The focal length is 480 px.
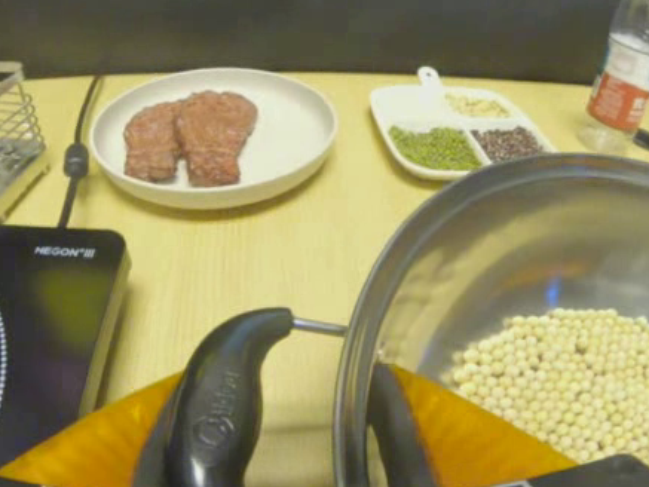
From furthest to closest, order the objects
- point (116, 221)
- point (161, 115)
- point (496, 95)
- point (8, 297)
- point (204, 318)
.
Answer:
point (496, 95) > point (161, 115) > point (116, 221) > point (204, 318) > point (8, 297)

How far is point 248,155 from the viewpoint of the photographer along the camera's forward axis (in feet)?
1.303

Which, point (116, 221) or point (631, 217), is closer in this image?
point (631, 217)

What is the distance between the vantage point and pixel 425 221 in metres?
0.176

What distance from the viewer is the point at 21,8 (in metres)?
0.414

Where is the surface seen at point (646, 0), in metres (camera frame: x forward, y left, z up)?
(0.330, -0.331, 0.248)

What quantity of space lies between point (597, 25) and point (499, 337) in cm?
54.8

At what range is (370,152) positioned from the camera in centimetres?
41.4

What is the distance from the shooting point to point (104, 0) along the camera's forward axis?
0.430 m

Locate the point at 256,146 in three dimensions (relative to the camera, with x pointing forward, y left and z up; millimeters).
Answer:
(407, 60, 97)

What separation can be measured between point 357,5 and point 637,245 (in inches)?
16.31

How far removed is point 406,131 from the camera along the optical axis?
16.63 inches

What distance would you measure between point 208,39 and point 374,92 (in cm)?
20.7

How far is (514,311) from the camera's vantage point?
0.754 ft

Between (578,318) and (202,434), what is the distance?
21.1 centimetres

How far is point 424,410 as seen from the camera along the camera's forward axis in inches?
4.62

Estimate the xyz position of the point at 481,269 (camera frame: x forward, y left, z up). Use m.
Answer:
(0.214, -0.074, -0.016)

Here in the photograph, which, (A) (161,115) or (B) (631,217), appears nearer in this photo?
(B) (631,217)

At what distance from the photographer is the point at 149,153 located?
14.33 inches

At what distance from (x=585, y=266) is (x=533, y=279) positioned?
3.6 centimetres

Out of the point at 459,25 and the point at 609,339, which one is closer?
the point at 609,339

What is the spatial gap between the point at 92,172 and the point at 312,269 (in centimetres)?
21.4

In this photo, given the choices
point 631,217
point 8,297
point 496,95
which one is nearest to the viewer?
point 8,297
